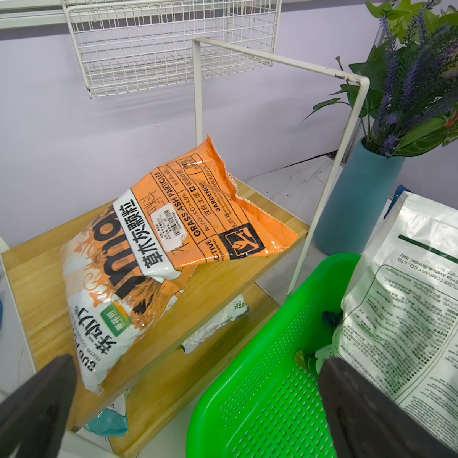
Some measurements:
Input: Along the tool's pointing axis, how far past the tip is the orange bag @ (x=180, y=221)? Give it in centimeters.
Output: 11.7
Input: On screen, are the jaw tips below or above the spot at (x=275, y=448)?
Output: above
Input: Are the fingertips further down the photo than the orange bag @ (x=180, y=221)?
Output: yes
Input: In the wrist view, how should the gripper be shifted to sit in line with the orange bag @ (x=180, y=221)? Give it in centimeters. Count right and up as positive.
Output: (-1.7, +0.0)
